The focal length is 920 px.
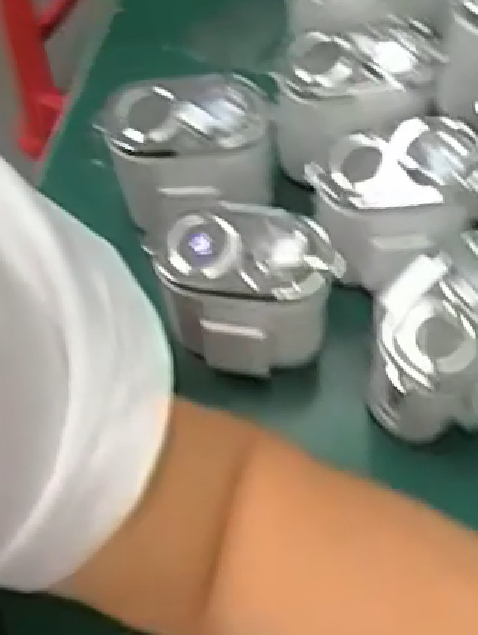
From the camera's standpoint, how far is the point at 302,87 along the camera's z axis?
38.5 cm

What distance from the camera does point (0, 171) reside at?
0.908 ft

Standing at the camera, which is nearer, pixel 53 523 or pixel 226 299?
pixel 53 523

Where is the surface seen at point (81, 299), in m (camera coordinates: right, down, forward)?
(-0.045, -0.005, 0.267)

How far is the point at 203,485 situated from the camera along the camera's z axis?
1.027 feet

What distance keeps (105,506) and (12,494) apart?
2.9 centimetres

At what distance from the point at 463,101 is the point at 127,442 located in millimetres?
243

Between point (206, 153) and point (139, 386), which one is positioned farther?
point (206, 153)

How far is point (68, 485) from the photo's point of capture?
0.25 metres

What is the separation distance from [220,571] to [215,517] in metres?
0.02

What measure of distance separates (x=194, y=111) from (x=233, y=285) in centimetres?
7.6

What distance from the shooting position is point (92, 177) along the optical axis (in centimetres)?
47.6

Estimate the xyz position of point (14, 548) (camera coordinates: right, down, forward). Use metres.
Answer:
(-0.059, 0.060, 0.249)

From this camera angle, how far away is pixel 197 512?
1.018 feet

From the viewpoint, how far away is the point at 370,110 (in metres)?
0.38

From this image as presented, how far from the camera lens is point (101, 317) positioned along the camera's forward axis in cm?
27.0

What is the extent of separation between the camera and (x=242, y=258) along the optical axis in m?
0.35

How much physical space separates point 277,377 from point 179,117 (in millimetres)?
126

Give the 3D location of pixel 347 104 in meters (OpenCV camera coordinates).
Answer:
(0.046, -0.091, 0.383)

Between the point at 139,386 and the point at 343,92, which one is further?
the point at 343,92

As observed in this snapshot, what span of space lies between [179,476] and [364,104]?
0.572 ft
